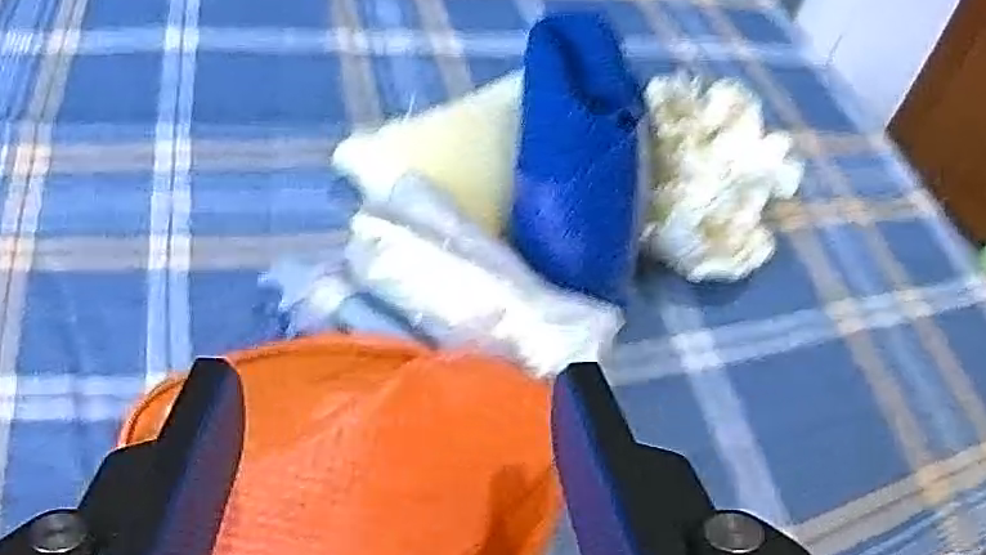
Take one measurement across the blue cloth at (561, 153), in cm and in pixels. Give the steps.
Physical span ≈ 3.4 cm
Endpoints: (517, 149), (643, 161)
Span in pixels = √((643 - 517)² + (161 - 149)²) = 127 px
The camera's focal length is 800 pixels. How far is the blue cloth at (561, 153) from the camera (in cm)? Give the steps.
Distance = focal length × physical span / span in pixels = 800 × 3.4 / 127 = 21.4 cm
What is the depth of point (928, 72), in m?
1.159
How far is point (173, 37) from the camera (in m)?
0.297
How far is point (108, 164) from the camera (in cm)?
24.4
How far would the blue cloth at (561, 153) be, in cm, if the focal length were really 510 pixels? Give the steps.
Distance = focal length × physical span / span in pixels = 510 × 3.4 / 127 = 13.7 cm
